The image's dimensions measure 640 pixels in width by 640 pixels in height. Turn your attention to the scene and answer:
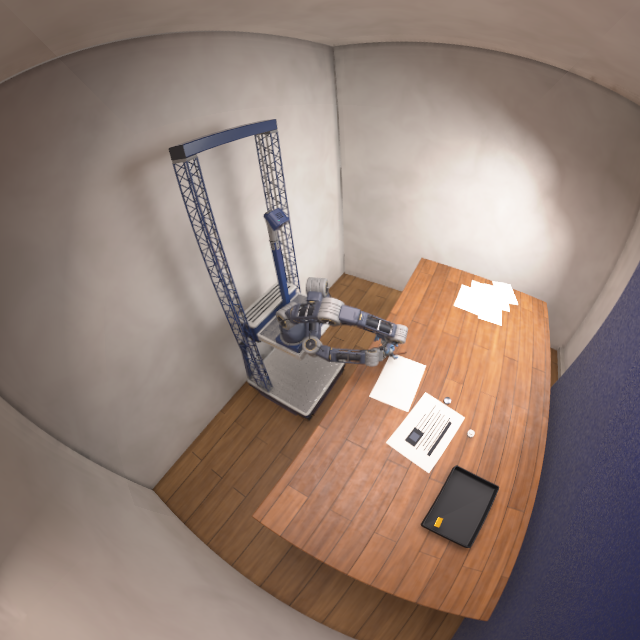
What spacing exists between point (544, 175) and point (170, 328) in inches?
115.07

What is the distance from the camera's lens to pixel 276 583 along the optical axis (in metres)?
1.19

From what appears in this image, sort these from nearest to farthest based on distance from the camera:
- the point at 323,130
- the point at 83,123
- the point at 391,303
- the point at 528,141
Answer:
the point at 83,123
the point at 528,141
the point at 323,130
the point at 391,303

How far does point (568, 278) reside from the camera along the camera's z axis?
69.89 inches

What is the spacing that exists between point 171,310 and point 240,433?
1.14 m

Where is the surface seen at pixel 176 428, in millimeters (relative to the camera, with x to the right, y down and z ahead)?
(-1079, 816, 1761)

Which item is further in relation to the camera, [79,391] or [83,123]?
[79,391]

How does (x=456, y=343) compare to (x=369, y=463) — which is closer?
(x=369, y=463)

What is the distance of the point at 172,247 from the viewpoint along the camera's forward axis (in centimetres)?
132.7

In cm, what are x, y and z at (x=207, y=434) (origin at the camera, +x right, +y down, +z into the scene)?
(-93.3, 95.0, 201.3)

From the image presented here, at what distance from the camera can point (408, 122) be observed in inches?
71.08

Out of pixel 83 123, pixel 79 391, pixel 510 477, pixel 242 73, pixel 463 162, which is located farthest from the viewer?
pixel 463 162

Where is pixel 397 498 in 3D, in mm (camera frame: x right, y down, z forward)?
(338, 780, 991)

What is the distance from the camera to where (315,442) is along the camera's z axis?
4.008ft

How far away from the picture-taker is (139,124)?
85.4cm

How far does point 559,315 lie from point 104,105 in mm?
3726

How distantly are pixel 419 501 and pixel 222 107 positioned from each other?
2.26m

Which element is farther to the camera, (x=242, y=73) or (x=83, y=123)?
(x=242, y=73)

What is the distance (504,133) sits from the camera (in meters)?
1.42

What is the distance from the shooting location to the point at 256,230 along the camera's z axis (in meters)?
1.86

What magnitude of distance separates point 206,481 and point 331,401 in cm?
120.7

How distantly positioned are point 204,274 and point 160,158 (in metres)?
0.77

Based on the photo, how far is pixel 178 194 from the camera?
1.23 meters
